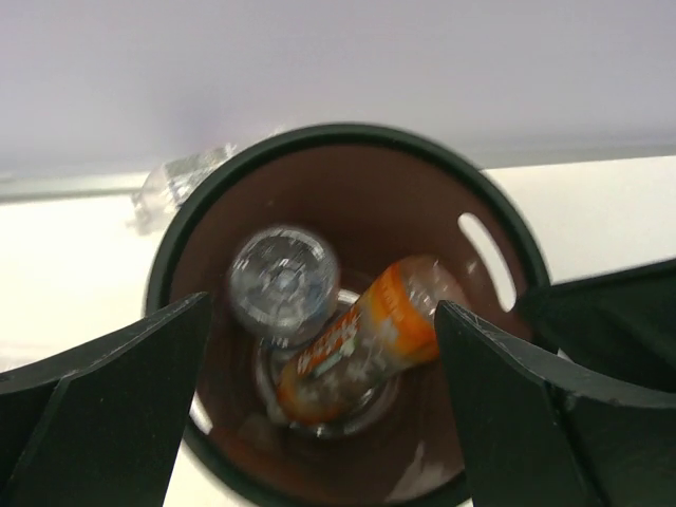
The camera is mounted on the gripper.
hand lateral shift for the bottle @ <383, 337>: Right by 0.034 metres
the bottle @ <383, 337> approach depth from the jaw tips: 0.044 metres
